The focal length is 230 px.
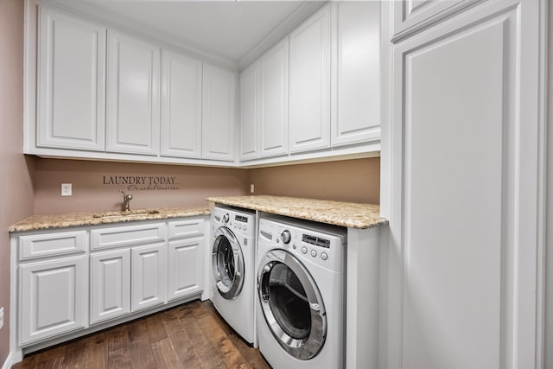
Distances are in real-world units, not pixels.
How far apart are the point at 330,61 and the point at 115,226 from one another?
2045mm

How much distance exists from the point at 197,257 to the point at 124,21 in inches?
84.7

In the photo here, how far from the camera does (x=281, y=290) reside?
137 centimetres

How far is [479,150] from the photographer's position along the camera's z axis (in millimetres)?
772

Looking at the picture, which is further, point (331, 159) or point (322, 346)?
point (331, 159)

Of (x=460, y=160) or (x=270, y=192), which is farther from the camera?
(x=270, y=192)

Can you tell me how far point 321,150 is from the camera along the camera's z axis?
172 centimetres

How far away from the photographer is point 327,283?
1.02 metres

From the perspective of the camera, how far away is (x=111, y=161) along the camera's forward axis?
7.20 ft

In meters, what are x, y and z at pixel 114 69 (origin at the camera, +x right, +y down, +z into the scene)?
(-1.39, -0.99, 1.94)

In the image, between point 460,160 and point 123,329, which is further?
point 123,329

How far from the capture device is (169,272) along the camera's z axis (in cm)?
200

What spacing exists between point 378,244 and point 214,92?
2.26 metres

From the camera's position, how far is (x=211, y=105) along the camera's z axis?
2.49m

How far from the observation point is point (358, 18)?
1.42 metres

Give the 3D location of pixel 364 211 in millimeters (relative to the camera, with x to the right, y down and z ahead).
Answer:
(516, 158, 1328)

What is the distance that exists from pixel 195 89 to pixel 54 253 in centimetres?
182

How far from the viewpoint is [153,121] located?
2.15 m

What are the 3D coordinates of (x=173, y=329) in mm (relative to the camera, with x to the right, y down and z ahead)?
(-814, 1144, 1778)

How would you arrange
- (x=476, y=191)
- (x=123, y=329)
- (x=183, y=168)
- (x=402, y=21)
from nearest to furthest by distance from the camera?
1. (x=476, y=191)
2. (x=402, y=21)
3. (x=123, y=329)
4. (x=183, y=168)

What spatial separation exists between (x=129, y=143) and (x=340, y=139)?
1.84 meters

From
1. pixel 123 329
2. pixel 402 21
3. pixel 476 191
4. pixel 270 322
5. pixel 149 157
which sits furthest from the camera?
pixel 149 157

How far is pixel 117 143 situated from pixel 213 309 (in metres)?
1.72
